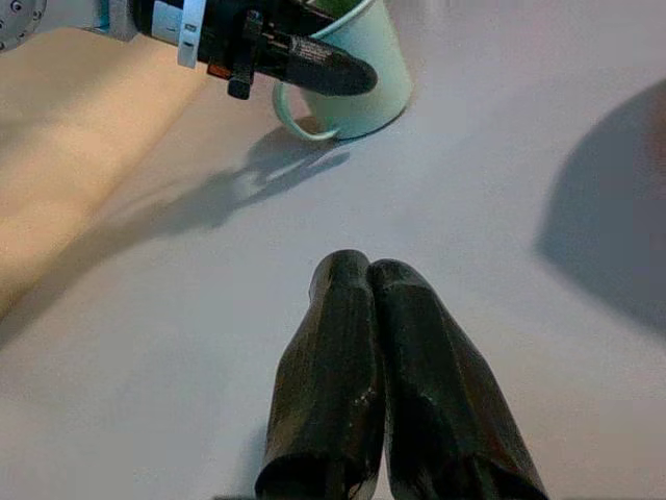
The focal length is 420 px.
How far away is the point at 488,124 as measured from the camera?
23.9cm

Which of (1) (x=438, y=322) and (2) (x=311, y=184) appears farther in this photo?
(2) (x=311, y=184)

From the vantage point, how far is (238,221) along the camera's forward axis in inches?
11.27

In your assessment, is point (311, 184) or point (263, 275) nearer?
point (263, 275)

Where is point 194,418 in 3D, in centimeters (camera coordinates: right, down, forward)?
(-6.0, 7.4, 18.1)

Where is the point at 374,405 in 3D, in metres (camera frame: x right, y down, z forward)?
(0.006, 0.022, 0.059)

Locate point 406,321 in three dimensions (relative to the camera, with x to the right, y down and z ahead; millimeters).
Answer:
(12, 12, 69)

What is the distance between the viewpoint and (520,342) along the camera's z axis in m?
0.14

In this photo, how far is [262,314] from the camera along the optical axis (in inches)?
8.26

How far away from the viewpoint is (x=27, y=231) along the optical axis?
1.300 feet

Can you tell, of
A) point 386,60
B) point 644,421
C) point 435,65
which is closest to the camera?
point 644,421

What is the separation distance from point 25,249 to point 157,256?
185 mm

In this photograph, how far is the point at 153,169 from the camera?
441mm

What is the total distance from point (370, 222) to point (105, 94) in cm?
43.4

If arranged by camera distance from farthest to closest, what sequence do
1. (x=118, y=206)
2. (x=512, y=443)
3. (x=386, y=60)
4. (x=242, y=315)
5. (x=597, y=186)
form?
(x=118, y=206) → (x=386, y=60) → (x=242, y=315) → (x=597, y=186) → (x=512, y=443)

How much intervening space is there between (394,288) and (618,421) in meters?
0.09

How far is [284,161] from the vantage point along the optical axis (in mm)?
318

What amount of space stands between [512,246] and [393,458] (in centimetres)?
13.0

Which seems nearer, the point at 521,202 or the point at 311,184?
the point at 521,202

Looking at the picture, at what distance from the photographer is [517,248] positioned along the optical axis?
0.17 meters

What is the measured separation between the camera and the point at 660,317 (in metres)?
0.13

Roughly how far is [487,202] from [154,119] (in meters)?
0.50

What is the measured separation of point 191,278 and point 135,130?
35.3cm
